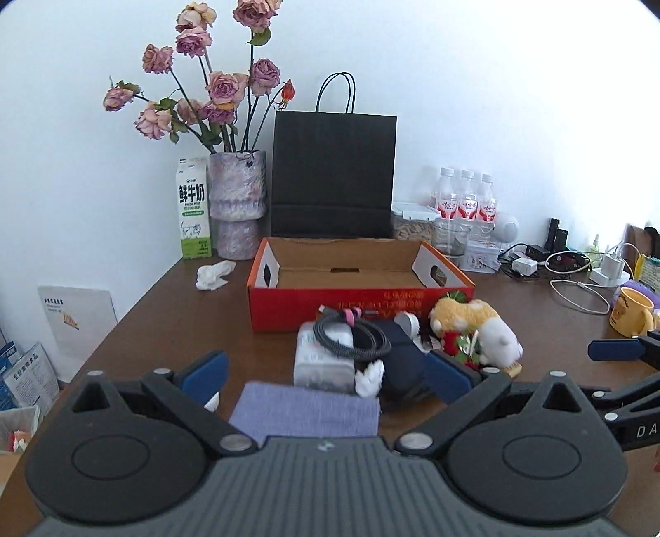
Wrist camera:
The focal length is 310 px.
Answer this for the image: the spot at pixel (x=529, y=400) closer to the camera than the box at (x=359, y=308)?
yes

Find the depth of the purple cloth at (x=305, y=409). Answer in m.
0.283 meters

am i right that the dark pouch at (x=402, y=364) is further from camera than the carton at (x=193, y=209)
no

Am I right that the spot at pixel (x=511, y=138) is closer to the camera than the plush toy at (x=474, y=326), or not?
no

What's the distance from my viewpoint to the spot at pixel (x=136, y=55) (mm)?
555 millimeters

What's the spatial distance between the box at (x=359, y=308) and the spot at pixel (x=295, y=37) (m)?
0.652 meters

